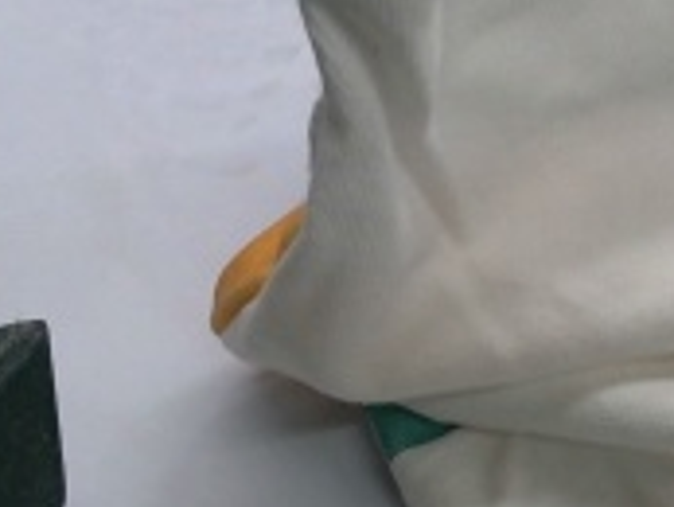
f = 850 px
[request] I need to know which of point (44, 115) and point (91, 13) is farther from the camera.
[reply] Between point (44, 115) and point (91, 13), the object deeper in the scene is point (91, 13).
[request] Which of point (208, 130) or point (255, 388) is the shorter distance from the camera?
[reply] Between point (255, 388) and point (208, 130), the nearer to the camera turns out to be point (255, 388).
[request] How far from point (208, 130) is point (255, 388) (m)?
[reply] distance from point (255, 388) to point (208, 130) is roughly 0.108 m
[request] Given point (48, 60) and point (5, 216), return the one farther from the camera.
[reply] Comparing how far point (48, 60) and point (5, 216) are from the camera, the farther is point (48, 60).
[request] What's the length of the vector from point (5, 216) to point (446, 380) (m)?
[reply] The distance from point (5, 216) to point (446, 380) is 0.144 m.
[request] Give me the range from the camera to point (446, 380). (Unit: m)
[reply] Seen from the camera, point (446, 380) lies at a depth of 0.147 m.
[request] Point (44, 115) from point (48, 60), distance (m)?
[reply] Measured in 3D, the distance from point (44, 115) to point (48, 60) is 0.037 m.
